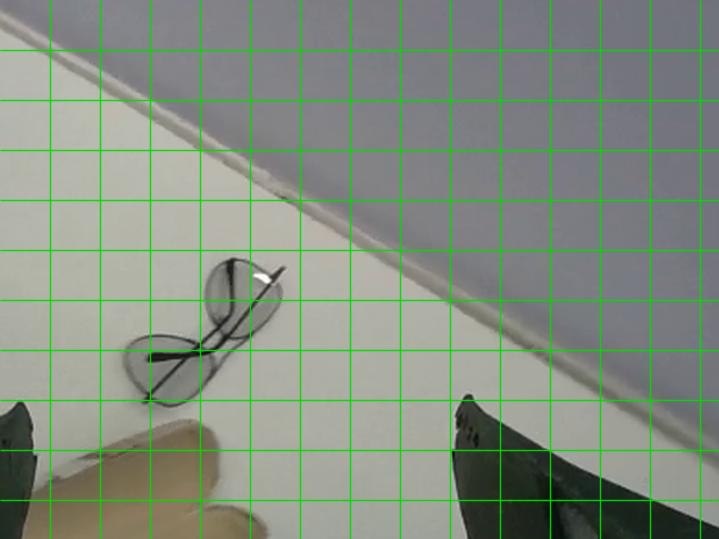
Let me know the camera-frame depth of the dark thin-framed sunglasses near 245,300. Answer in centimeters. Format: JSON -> {"value_cm": 49.8}
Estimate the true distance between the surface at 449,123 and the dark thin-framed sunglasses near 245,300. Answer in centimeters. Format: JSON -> {"value_cm": 18.7}
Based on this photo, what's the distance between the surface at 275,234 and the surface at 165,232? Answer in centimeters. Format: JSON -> {"value_cm": 8.5}
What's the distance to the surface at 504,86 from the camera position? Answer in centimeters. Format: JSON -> {"value_cm": 49.1}
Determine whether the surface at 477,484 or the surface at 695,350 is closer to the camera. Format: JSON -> {"value": "surface at 477,484"}
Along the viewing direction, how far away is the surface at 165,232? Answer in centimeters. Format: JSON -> {"value_cm": 50.0}
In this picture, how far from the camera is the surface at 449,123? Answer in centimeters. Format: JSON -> {"value_cm": 52.3}
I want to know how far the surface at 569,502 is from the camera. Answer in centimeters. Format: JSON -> {"value_cm": 9.6}
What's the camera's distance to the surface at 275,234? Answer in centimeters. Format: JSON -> {"value_cm": 54.6}
